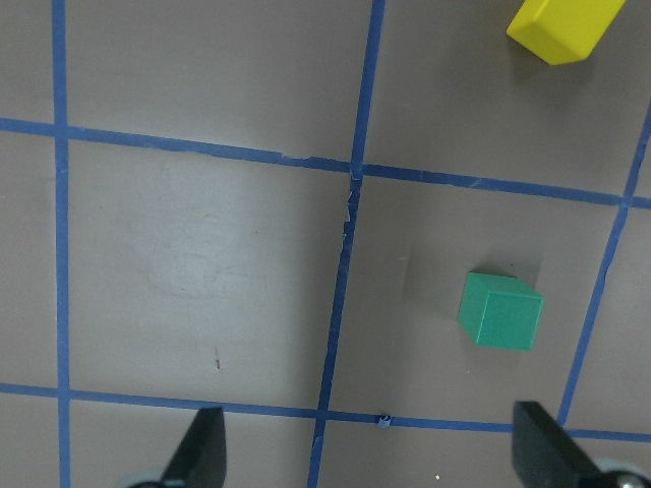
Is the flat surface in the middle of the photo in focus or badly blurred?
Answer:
In focus
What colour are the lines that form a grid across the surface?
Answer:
Blue
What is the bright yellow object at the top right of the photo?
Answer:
It is a yellow block, partly cut off by the photo's edge.
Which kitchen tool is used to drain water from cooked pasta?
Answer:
A colander
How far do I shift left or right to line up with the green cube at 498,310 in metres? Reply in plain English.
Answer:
The left/right displacement of the green cube at 498,310 relative to the tool tip is 0.125 m right.
